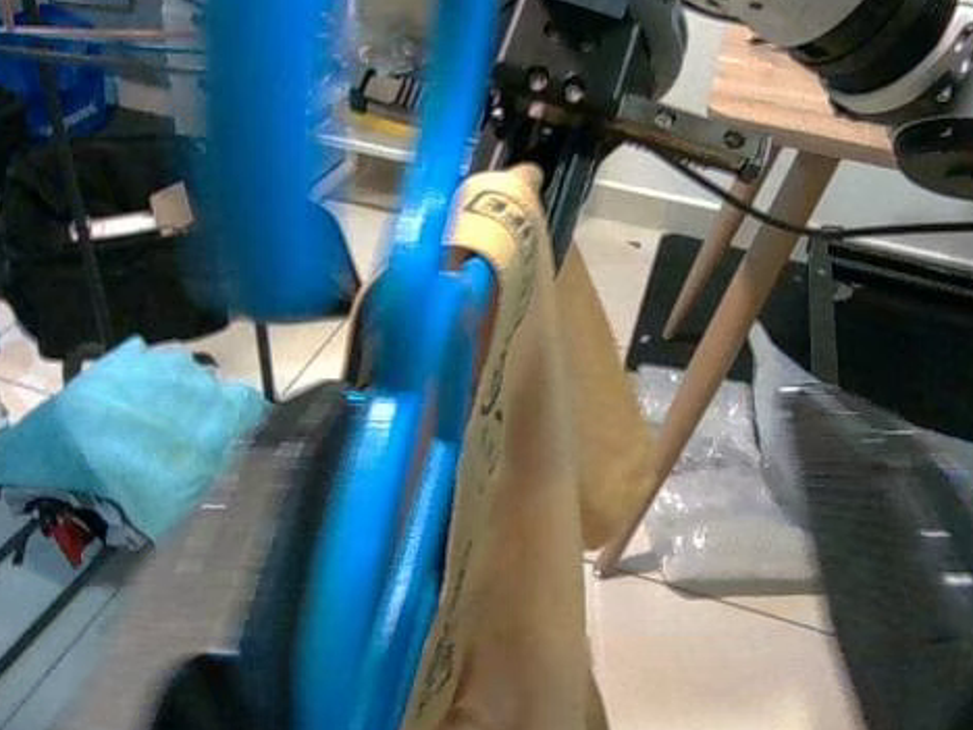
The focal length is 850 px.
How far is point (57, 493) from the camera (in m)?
0.91
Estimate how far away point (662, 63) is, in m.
0.25
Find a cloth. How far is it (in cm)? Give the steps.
Position in the image: (146, 427)
Edges: (100, 506), (149, 349)
Size in pixels = √((149 − 100)² + (506 − 349)²) = 164 px
Actual size ≈ 18.4 cm
Distance = focal length × actual size / size in pixels = 850 × 18.4 / 164 = 95.4 cm
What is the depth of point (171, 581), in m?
0.07
